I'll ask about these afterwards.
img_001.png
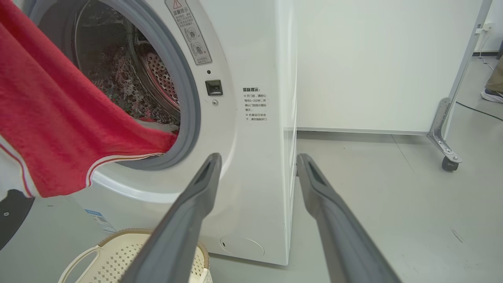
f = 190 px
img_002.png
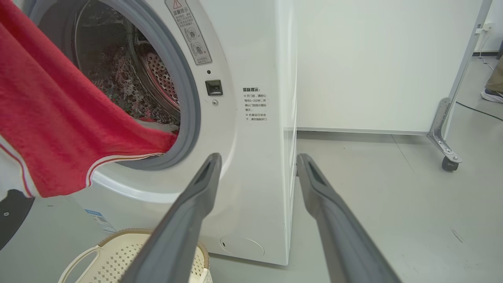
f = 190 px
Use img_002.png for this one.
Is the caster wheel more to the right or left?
Right.
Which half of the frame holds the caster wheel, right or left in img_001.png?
Right.
